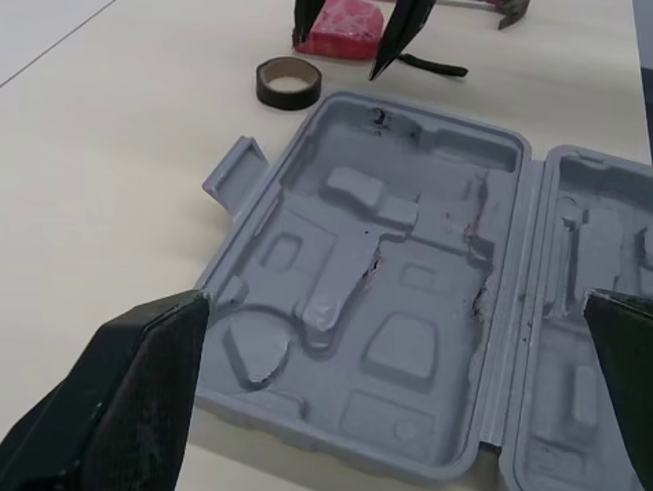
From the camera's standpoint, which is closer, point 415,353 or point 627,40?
point 415,353

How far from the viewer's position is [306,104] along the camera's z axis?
343mm

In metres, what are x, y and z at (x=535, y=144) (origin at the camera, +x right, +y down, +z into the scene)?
(0.123, -0.060, 0.319)

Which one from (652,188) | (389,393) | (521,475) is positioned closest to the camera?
(521,475)

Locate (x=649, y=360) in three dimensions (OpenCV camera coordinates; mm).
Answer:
(48, 17, 79)

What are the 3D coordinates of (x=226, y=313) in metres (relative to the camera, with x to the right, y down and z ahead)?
(-0.041, 0.028, 0.228)

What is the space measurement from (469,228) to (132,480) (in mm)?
222

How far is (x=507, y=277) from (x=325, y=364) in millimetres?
86

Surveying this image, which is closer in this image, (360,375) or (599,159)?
(360,375)

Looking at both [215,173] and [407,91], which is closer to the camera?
[215,173]

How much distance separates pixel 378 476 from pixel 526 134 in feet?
0.738

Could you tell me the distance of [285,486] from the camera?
19.4cm

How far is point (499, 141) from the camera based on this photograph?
0.970ft

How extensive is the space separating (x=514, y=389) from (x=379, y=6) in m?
0.337

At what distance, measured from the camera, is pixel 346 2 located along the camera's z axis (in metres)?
0.398

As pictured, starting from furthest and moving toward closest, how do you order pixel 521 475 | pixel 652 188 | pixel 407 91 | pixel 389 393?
pixel 407 91 → pixel 652 188 → pixel 389 393 → pixel 521 475

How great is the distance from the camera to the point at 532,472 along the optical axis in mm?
179

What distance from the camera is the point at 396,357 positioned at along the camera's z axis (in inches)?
8.61

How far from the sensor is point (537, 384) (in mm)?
207

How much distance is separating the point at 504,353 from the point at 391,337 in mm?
45

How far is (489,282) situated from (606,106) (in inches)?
7.41

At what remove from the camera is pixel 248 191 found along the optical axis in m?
0.258

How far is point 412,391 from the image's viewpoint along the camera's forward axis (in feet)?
0.688
